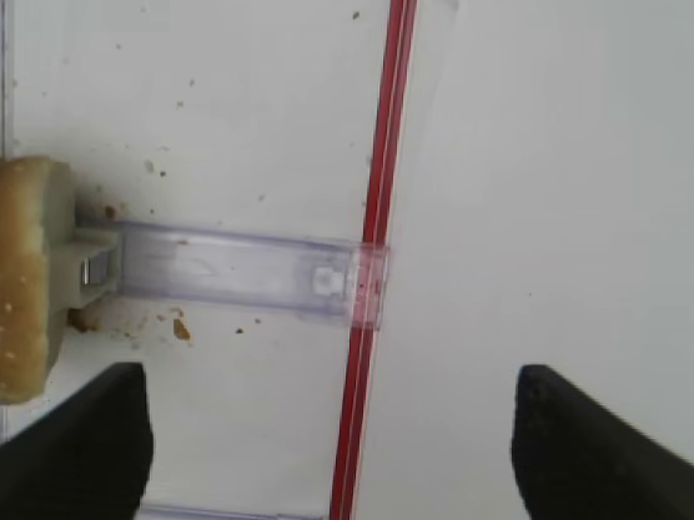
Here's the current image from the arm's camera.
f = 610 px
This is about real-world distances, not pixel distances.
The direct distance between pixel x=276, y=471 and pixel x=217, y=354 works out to 6.3 cm.
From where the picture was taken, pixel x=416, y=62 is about 25.0 cm away.
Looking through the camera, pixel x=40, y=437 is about 8.8 cm away.
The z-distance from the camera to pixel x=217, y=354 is 27.5 cm.
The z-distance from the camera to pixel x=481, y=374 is 27.9 cm.
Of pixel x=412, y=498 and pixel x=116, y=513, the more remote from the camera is pixel x=412, y=498.
